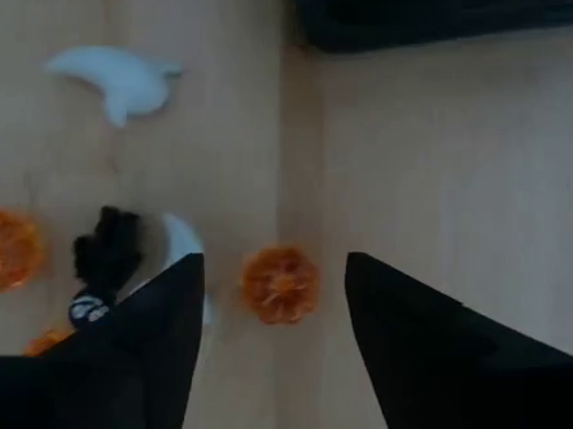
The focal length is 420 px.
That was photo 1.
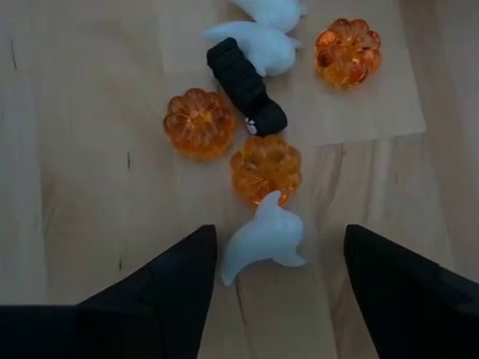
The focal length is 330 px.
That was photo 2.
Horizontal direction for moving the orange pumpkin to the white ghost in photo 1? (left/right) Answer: Left
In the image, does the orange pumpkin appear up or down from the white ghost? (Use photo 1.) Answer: Down
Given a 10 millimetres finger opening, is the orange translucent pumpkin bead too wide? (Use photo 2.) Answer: Yep
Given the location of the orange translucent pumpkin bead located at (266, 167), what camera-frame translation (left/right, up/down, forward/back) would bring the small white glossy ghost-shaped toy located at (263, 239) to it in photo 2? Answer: 1 millimetre right; 23 millimetres up; 1 millimetre forward
